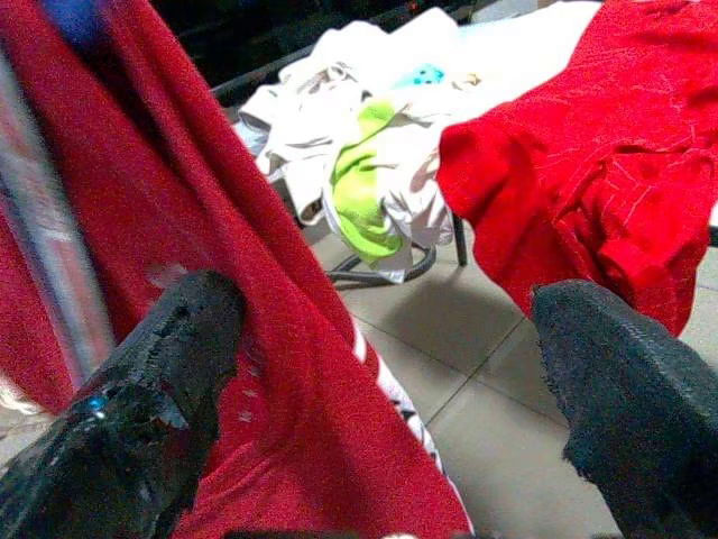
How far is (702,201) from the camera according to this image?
11.51 inches

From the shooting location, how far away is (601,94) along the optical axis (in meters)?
0.385

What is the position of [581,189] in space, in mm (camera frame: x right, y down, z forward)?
(164, -55, 330)

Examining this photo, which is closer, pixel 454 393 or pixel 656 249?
pixel 656 249

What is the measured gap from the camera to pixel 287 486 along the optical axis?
13.8 centimetres

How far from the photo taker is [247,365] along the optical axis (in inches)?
4.28

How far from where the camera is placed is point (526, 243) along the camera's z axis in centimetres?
37.2

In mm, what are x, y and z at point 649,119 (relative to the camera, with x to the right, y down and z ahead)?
(234, -116, 363)

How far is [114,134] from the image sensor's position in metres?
0.082

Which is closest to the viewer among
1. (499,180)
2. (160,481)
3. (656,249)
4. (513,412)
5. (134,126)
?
(160,481)

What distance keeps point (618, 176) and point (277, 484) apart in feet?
0.977

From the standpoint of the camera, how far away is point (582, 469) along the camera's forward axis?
7.9cm

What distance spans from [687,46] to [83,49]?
0.530m

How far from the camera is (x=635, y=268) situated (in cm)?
28.1

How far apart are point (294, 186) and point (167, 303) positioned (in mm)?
522

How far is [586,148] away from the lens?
344 mm

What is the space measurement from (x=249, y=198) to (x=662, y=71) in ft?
1.511

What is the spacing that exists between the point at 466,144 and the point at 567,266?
0.132 metres

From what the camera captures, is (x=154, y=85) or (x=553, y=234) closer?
(x=154, y=85)

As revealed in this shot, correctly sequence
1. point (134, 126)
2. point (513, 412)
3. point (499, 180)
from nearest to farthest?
point (134, 126)
point (499, 180)
point (513, 412)

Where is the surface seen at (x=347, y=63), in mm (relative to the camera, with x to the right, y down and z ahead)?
(-17, -282, 634)

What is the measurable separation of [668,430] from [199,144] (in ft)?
0.296
